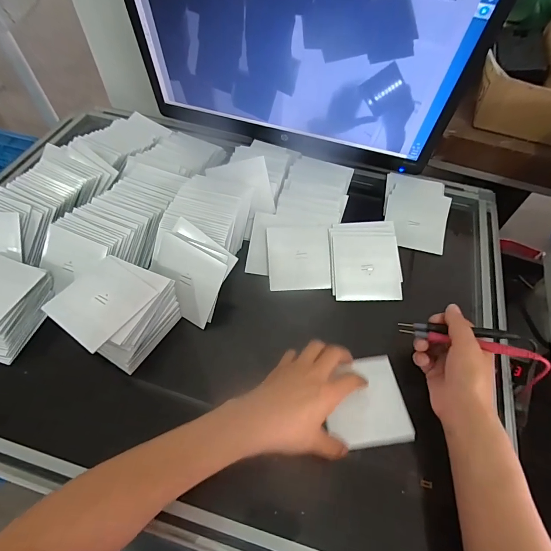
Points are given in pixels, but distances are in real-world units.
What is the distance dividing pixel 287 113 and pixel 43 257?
0.423 meters

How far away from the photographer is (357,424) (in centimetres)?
35.9

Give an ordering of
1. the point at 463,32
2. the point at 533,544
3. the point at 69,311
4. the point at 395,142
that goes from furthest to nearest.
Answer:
1. the point at 395,142
2. the point at 463,32
3. the point at 69,311
4. the point at 533,544

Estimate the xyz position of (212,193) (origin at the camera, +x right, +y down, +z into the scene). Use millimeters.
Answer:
(-88, -114, 481)

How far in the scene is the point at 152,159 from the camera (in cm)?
54.9

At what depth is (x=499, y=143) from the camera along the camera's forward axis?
0.559 meters

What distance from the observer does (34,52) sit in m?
1.046

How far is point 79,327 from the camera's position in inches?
13.71

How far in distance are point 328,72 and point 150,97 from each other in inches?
13.26

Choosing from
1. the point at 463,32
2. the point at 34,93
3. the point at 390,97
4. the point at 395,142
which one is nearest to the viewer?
the point at 463,32

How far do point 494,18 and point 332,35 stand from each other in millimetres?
180

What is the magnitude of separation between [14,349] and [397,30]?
0.588 meters

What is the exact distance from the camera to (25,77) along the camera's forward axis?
1.066 m

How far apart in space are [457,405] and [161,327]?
12.77 inches

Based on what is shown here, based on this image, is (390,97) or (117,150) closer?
(390,97)

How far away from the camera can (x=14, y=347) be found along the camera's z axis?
38.7 centimetres

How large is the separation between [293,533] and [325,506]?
7.2 centimetres

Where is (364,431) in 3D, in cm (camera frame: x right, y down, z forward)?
(9.4, 16.5, 35.4)

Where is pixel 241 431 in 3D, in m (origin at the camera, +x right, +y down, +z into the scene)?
(-0.029, 0.134, 0.286)

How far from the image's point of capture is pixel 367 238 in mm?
478

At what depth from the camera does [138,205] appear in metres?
0.467

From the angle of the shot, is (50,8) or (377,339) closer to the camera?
(377,339)

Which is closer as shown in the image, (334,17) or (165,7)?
(334,17)
